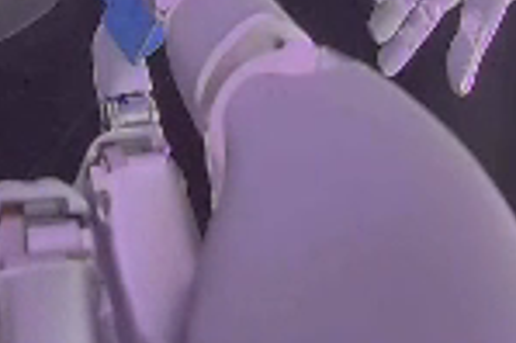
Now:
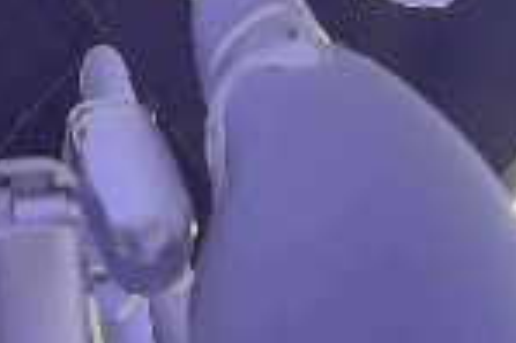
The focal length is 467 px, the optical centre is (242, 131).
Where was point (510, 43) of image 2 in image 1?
out of view
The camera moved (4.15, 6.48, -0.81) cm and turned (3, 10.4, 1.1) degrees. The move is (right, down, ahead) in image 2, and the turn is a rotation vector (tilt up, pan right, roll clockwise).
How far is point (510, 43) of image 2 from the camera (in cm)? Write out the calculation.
Match in image 1: out of view, so can't triangulate
Depth ~ 108.8 cm
